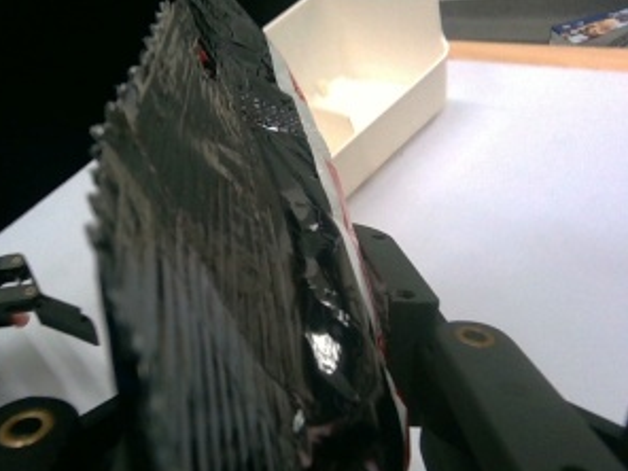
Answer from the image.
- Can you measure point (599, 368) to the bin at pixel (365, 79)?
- 322mm
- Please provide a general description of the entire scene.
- A shiny black packet with a serrated edge is held close to the camera by dark mechanical gripper parts. Behind it, a cream-coloured open container rests on a white surface. The upper left of the background is very dark, and part of a printed item is visible at the upper right.
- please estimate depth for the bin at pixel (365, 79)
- 456mm
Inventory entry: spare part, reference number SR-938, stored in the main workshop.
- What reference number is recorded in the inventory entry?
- SR-938
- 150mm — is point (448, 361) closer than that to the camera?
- yes
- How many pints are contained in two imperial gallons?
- Two imperial gallons contain sixteen imperial pints.
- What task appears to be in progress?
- A gripper appears to be picking up or moving a packaged item.
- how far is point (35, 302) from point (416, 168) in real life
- 271mm
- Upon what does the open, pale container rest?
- On a white surface
